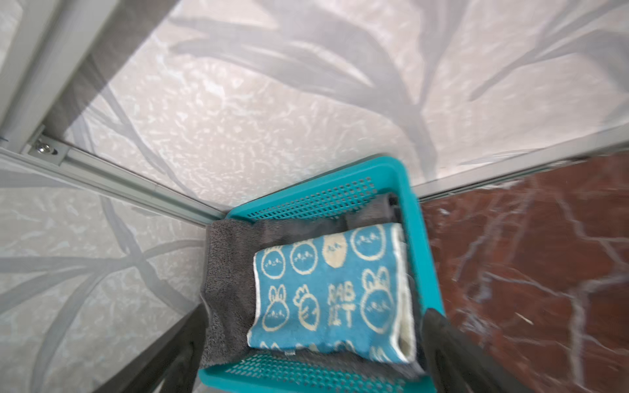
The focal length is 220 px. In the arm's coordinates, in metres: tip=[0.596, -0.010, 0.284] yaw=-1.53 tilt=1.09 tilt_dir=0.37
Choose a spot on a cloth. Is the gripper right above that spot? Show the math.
Cloth: at (333, 292)
Spot straight below the gripper: (402, 329)
Gap right in the image ≈ -0.095 m
Gap up in the image ≈ 0.045 m
Image right, in the arm's axes = (cos(yaw), sin(yaw)) = (cos(-1.53), sin(-1.53)) = (0.041, -0.999)
Image up, in the arm's axes = (-sin(yaw), cos(yaw)) = (0.999, 0.041)
Move = gap right · image right + gap up · image up = -0.095 · (0.041, -0.999) + 0.045 · (0.999, 0.041) = (0.041, 0.097) m
Target = tip + move = (0.596, -0.010) + (0.041, 0.097) = (0.637, 0.087) m
Distance to move = √(0.041² + 0.097²) = 0.105 m
Lined up (within 0.02 m)? 0.105 ≥ 0.02, so no
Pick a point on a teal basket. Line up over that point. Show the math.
Teal basket: at (335, 194)
Spot straight below the gripper: (402, 329)
Gap right in the image ≈ -0.072 m
Gap up in the image ≈ 0.178 m
Image right, in the arm's axes = (cos(yaw), sin(yaw)) = (cos(-1.53), sin(-1.53)) = (0.041, -0.999)
Image up, in the arm's axes = (-sin(yaw), cos(yaw)) = (0.999, 0.041)
Move = gap right · image right + gap up · image up = -0.072 · (0.041, -0.999) + 0.178 · (0.999, 0.041) = (0.175, 0.079) m
Target = tip + move = (0.596, -0.010) + (0.175, 0.079) = (0.771, 0.069) m
Distance to move = √(0.175² + 0.079²) = 0.192 m
Lined up to begin with (within 0.02 m)? 0.192 ≥ 0.02, so no
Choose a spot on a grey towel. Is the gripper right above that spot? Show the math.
Grey towel: at (237, 239)
Spot straight below the gripper: (402, 329)
Gap right in the image ≈ -0.265 m
Gap up in the image ≈ 0.138 m
Image right, in the arm's axes = (cos(yaw), sin(yaw)) = (cos(-1.53), sin(-1.53)) = (0.041, -0.999)
Image up, in the arm's axes = (-sin(yaw), cos(yaw)) = (0.999, 0.041)
Move = gap right · image right + gap up · image up = -0.265 · (0.041, -0.999) + 0.138 · (0.999, 0.041) = (0.127, 0.270) m
Target = tip + move = (0.596, -0.010) + (0.127, 0.270) = (0.723, 0.260) m
Distance to move = √(0.127² + 0.270²) = 0.298 m
Lined up (within 0.02 m)? 0.298 ≥ 0.02, so no
